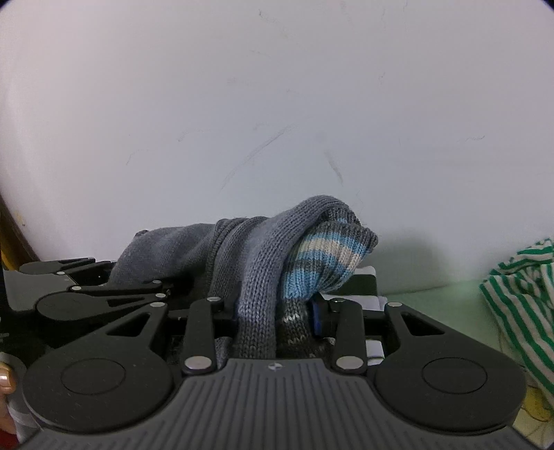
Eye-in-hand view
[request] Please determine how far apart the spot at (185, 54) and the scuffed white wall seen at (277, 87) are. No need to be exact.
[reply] 0.13 m.
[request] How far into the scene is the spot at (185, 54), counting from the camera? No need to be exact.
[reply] 0.25 m.
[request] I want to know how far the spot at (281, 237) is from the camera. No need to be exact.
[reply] 0.12 m.
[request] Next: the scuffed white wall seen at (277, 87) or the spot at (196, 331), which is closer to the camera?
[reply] The spot at (196, 331).
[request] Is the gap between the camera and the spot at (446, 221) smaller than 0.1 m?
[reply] No.
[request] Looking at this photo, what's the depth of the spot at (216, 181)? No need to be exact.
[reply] 0.36 m.
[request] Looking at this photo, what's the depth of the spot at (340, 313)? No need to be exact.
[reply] 0.09 m.
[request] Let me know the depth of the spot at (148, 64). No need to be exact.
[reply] 0.27 m.
